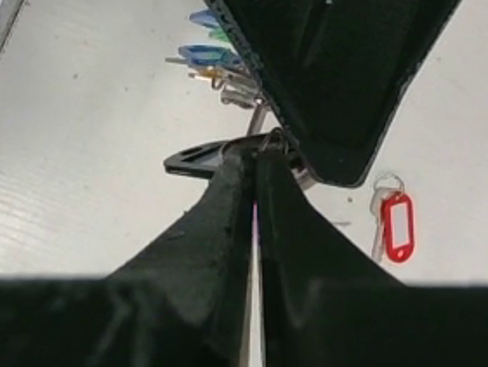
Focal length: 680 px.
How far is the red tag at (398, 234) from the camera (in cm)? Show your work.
Physical size ≈ 4.9 cm
Endpoints: (395, 192), (401, 261)
Size in the image = √((401 - 395)² + (261 - 192)²) = 69 px
Distance = focal length × physical size / size in the image = 680 × 4.9 / 69 = 48.3 cm
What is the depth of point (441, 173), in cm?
46.2
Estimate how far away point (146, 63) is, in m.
0.390
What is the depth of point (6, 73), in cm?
36.8
